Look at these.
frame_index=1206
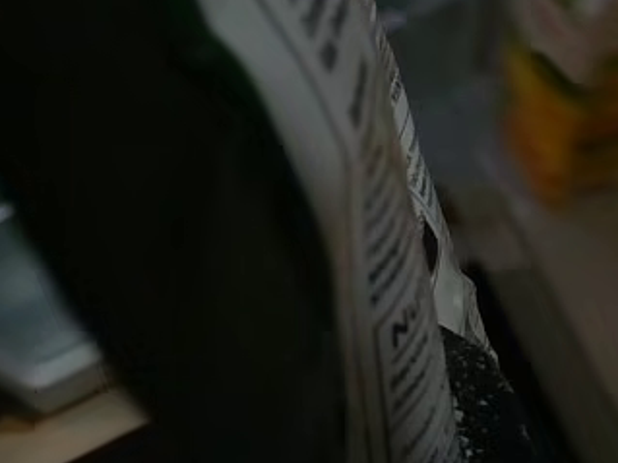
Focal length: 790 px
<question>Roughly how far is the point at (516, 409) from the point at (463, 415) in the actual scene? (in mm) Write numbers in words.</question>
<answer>Five millimetres</answer>
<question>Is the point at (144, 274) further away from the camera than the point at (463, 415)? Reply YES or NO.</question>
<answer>NO</answer>
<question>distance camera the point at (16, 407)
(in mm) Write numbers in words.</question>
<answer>Seven hundred twelve millimetres</answer>
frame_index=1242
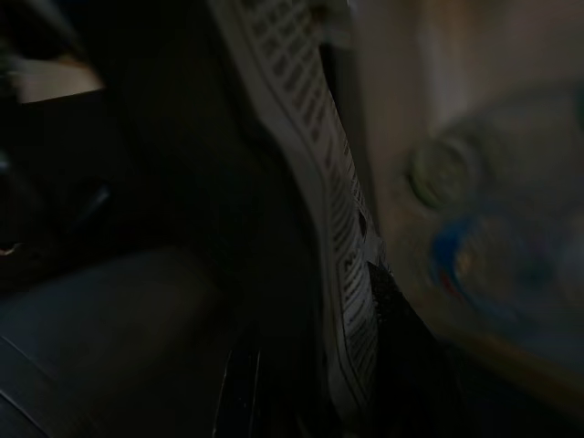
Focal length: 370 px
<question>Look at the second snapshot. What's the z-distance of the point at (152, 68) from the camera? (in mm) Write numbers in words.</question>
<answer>Fifty-two millimetres</answer>
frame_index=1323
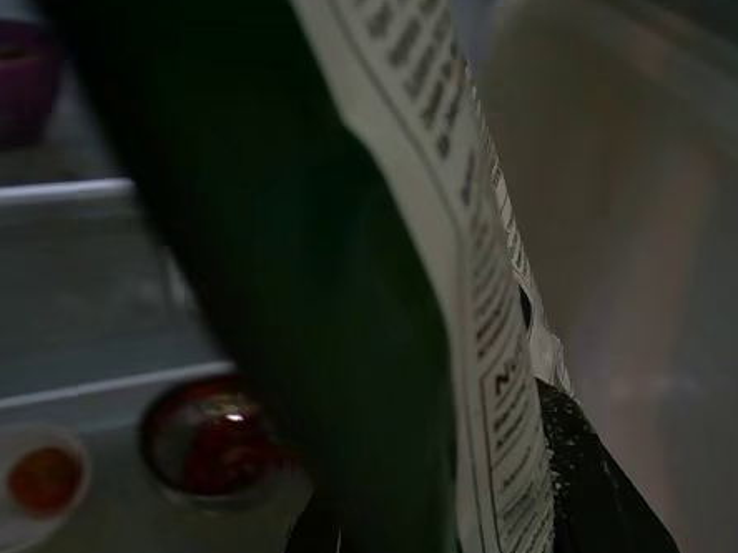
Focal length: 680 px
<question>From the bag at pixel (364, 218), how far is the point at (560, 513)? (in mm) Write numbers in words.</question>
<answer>Thirty-seven millimetres</answer>
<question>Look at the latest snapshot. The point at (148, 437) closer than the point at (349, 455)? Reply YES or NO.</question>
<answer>NO</answer>
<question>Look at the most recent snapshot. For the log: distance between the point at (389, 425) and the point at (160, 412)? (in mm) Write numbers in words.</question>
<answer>Six hundred forty-two millimetres</answer>
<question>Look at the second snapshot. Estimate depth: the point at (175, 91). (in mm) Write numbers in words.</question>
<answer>Fifty-three millimetres</answer>
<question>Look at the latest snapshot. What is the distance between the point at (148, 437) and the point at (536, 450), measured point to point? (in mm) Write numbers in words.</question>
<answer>Six hundred thirty-five millimetres</answer>
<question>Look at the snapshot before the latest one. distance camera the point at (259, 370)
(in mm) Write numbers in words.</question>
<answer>Sixty-four millimetres</answer>
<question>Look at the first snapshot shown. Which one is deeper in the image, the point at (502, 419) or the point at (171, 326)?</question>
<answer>The point at (502, 419)</answer>
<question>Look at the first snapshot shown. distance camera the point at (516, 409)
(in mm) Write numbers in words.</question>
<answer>Seventy-seven millimetres</answer>
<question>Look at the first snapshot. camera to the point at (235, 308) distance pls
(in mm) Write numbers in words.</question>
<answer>Fifty-four millimetres</answer>
